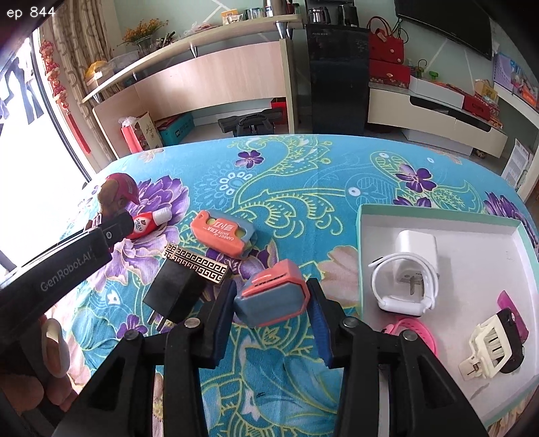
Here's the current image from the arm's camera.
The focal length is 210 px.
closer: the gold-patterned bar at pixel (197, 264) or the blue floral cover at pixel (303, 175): The gold-patterned bar.
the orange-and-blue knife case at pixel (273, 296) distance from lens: 9.9 cm.
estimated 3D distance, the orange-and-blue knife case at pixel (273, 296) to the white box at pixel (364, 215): 13.8 cm.
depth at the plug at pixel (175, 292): 15.8 cm.
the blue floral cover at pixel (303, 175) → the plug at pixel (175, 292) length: 20.2 cm.
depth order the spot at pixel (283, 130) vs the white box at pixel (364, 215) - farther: The spot at pixel (283, 130).
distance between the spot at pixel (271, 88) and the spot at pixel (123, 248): 128.3 cm.
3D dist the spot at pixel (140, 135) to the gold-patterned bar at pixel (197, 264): 133.8 cm.
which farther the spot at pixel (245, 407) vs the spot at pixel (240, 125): The spot at pixel (240, 125).
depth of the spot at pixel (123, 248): 23.1 cm.
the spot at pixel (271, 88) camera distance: 108.7 cm.
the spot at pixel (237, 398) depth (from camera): 11.9 cm.
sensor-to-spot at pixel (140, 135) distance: 105.8 cm.
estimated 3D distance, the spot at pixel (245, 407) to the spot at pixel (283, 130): 130.5 cm.
